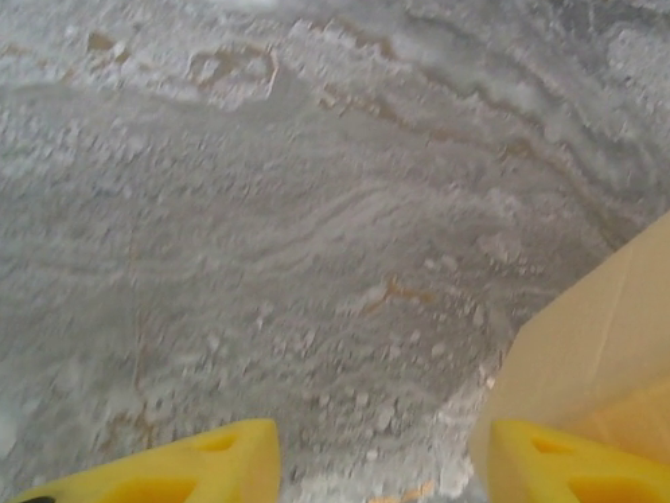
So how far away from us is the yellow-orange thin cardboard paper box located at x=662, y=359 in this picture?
74 mm
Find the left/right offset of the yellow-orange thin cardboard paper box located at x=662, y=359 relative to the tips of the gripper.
right 39 mm
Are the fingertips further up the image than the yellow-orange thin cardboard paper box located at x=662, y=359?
no
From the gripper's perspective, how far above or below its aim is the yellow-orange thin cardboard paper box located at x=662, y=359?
up 26 mm
